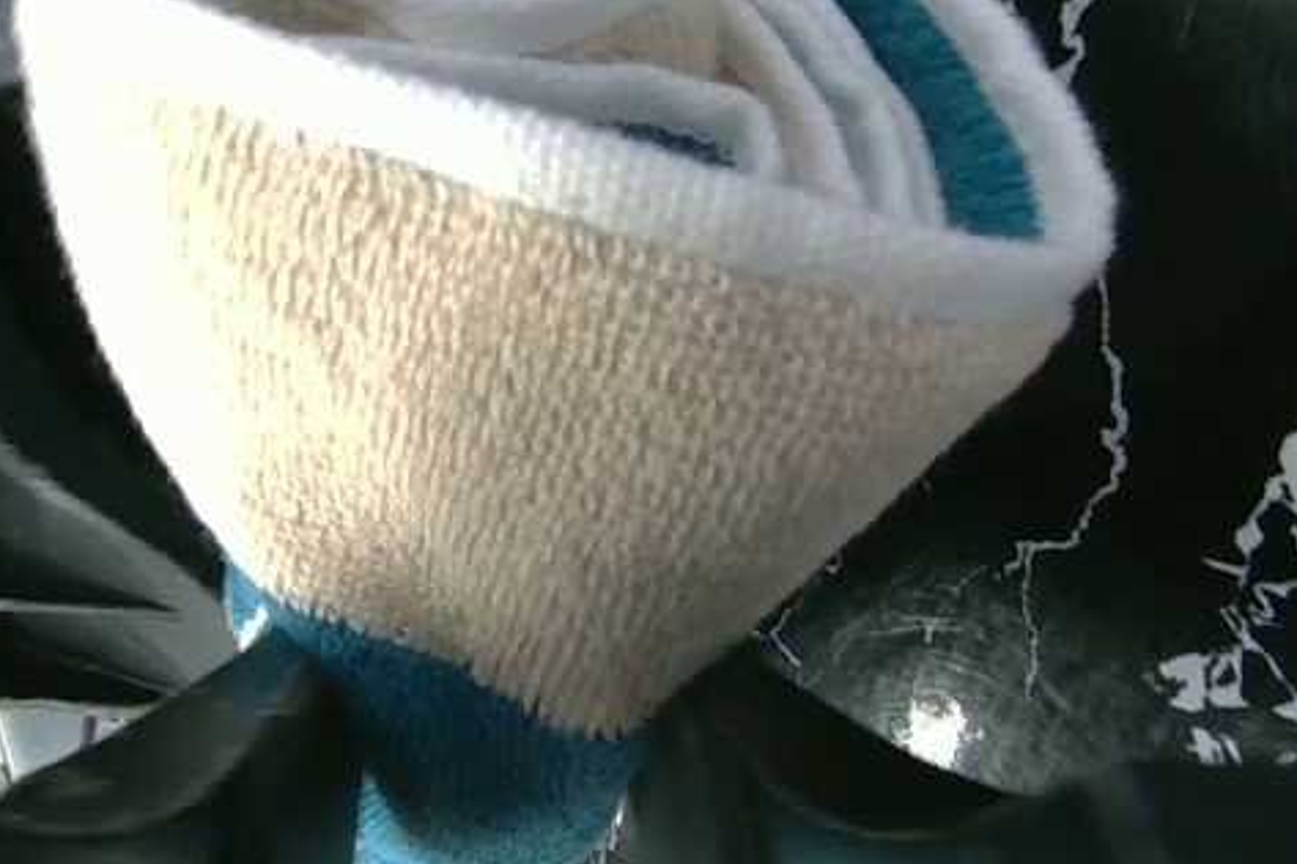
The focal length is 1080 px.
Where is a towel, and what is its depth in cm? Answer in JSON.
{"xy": [566, 187], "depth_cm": 7.3}
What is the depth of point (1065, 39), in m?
0.105
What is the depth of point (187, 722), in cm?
9.0
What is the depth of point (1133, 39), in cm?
10.0
